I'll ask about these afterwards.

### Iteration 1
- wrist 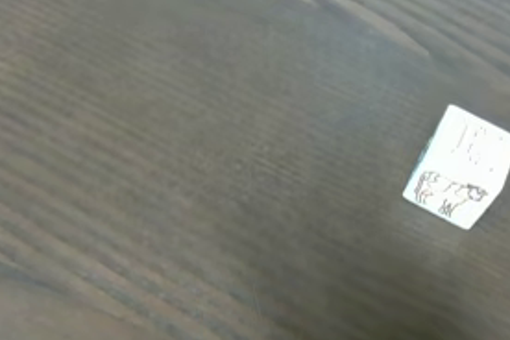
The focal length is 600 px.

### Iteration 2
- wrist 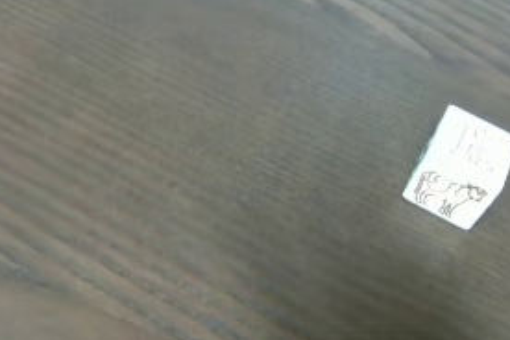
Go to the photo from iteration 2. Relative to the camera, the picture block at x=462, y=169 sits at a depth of 217 mm.

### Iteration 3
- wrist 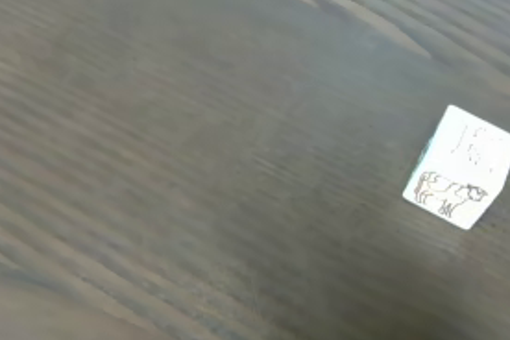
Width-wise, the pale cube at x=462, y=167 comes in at 31 mm.
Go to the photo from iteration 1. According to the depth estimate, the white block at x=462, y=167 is 217 mm from the camera.
